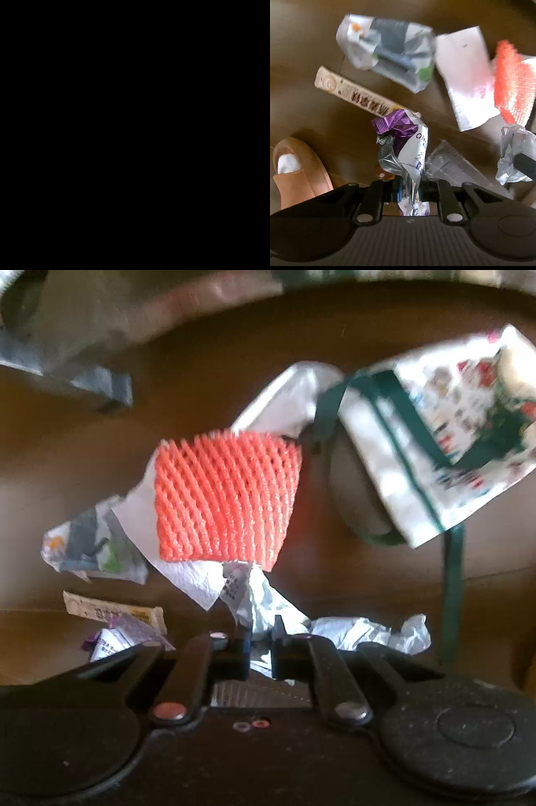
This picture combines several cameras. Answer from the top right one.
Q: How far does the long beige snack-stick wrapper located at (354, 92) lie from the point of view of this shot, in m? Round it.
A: 0.17 metres
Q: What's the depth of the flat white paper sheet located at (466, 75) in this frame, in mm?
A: 162 millimetres
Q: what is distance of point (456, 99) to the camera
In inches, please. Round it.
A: 7 inches
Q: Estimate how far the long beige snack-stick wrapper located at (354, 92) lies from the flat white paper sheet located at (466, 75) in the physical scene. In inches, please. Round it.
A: 5 inches
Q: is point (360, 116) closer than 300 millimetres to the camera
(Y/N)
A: Y
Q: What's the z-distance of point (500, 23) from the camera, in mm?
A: 133 millimetres
